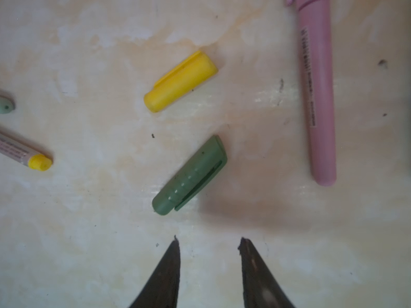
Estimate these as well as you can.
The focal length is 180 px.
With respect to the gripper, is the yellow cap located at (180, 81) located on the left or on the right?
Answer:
Left.
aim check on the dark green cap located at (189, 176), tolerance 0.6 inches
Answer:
No.
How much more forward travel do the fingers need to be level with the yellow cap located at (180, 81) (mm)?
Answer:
Approximately 33 millimeters.
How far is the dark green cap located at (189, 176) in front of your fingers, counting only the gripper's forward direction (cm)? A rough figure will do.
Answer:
Approximately 2 centimeters.
